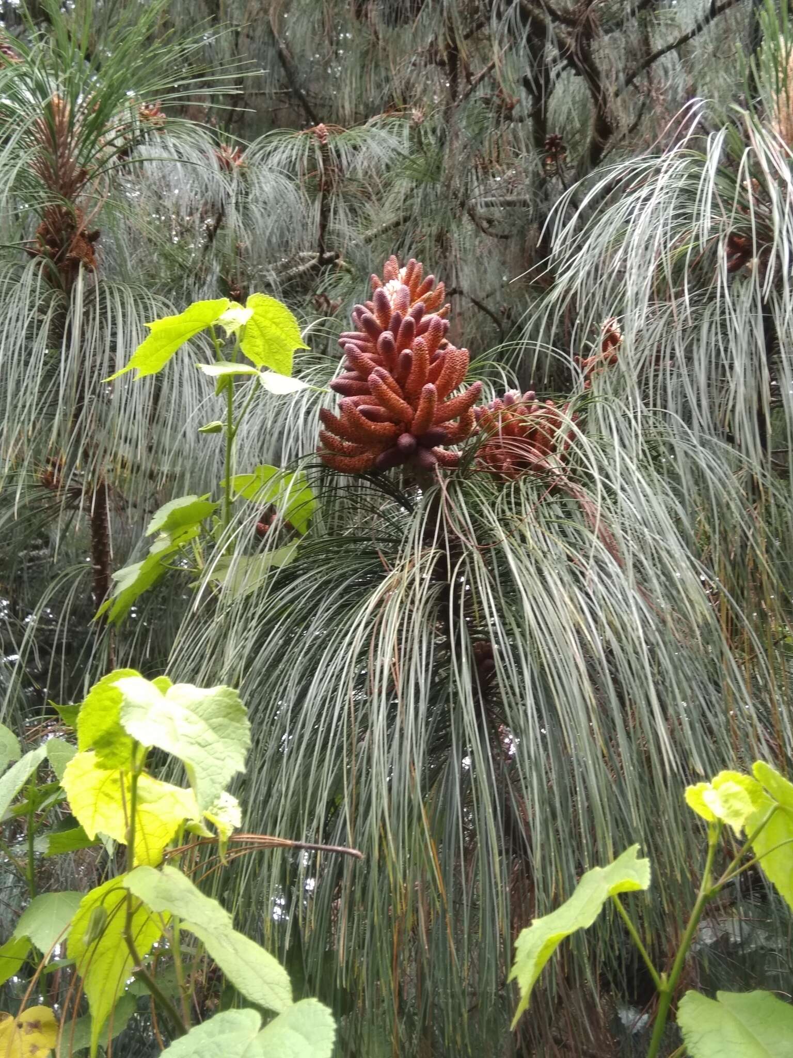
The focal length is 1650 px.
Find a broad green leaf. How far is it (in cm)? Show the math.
Location: (573, 917)
Edges: (508, 979), (636, 852)
Size in the image = √((636 - 508)² + (979 - 852)²) = 180 px
Real size ≈ 7.5 cm
Distance = focal length · real size / size in the image = 1650 · 7.5 / 180 = 68.8 cm
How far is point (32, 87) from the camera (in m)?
1.133
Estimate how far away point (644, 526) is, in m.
0.879
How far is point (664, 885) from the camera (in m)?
0.818
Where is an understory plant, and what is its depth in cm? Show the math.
Location: (258, 485)
Edges: (198, 574), (252, 294)
Size in the image = √((252 - 198)² + (574 - 294)²) = 285 px
Real size ≈ 16.5 cm
Distance = focal length · real size / size in the image = 1650 · 16.5 / 285 = 95.5 cm
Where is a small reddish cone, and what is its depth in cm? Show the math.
Location: (399, 380)
Edges: (386, 469), (415, 261)
Size in the image = √((415 - 386)² + (469 - 261)²) = 210 px
Real size ≈ 11.9 cm
Distance = focal length · real size / size in the image = 1650 · 11.9 / 210 = 93.5 cm
